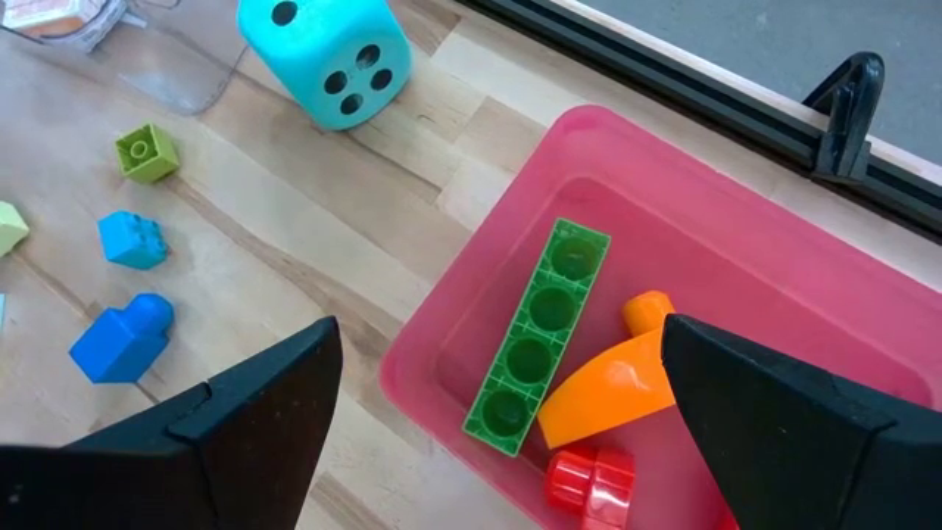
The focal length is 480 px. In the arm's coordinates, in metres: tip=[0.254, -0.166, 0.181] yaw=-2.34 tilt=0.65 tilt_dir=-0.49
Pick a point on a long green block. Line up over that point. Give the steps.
Long green block: at (536, 349)
Going straight down, the gripper lands at: (547, 370)
Offset right in the picture ≈ -0.005 m
Offset up in the picture ≈ 0.011 m
Picture right, in the arm's axes = (cos(yaw), sin(yaw)) = (cos(-2.34), sin(-2.34)) = (-0.696, -0.718)
Picture up, in the arm's axes = (-sin(yaw), cos(yaw)) = (0.718, -0.696)
Move = offset right × picture right + offset up × picture up = -0.005 × (-0.696, -0.718) + 0.011 × (0.718, -0.696) = (0.011, -0.004) m
Goal = tip + move = (0.254, -0.166) + (0.011, -0.004) = (0.265, -0.170) m
Length of the move = √(0.011² + (-0.004)²) = 0.012 m
Lined up already (within 0.02 m)? 0.012 < 0.02, so yes
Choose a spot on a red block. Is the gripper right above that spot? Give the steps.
Red block: at (590, 482)
Going straight down, the gripper lands at: (547, 370)
Offset right in the picture ≈ 0.019 m
Offset up in the picture ≈ -0.050 m
Picture right, in the arm's axes = (cos(yaw), sin(yaw)) = (cos(-2.34), sin(-2.34)) = (-0.696, -0.718)
Picture up, in the arm's axes = (-sin(yaw), cos(yaw)) = (0.718, -0.696)
Move = offset right × picture right + offset up × picture up = 0.019 × (-0.696, -0.718) + (-0.050) × (0.718, -0.696) = (-0.049, 0.021) m
Goal = tip + move = (0.254, -0.166) + (-0.049, 0.021) = (0.205, -0.145) m
Length of the move = √((-0.049)² + 0.021²) = 0.053 m
Lined up (within 0.02 m)? 0.053 ≥ 0.02, so no
